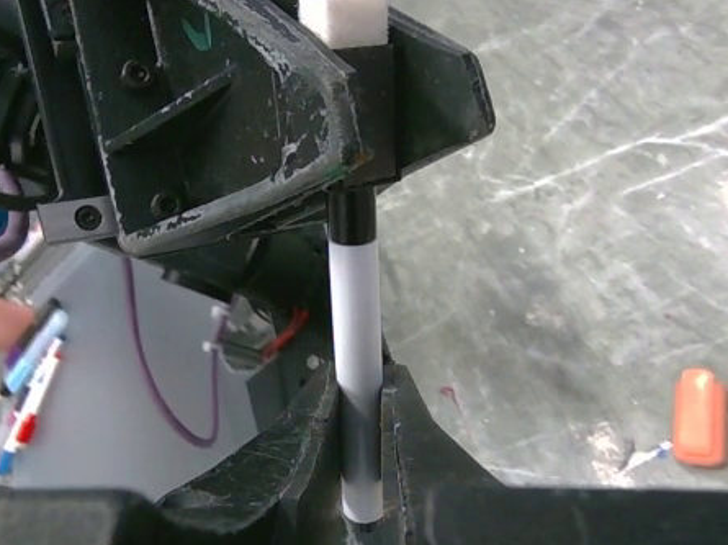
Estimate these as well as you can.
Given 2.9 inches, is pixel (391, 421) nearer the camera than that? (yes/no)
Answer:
no
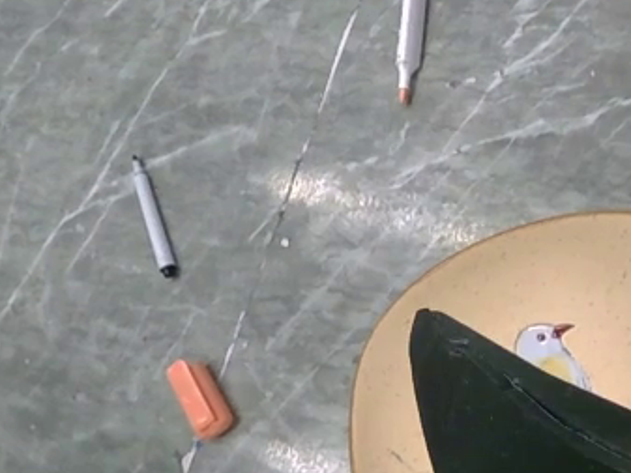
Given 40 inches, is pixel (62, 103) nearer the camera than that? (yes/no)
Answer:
yes
